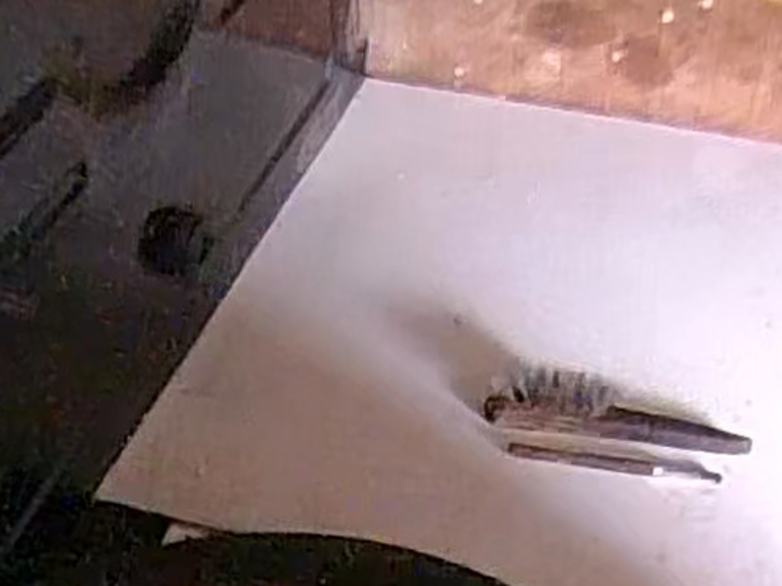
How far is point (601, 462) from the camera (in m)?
0.874
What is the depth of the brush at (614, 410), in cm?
89.6
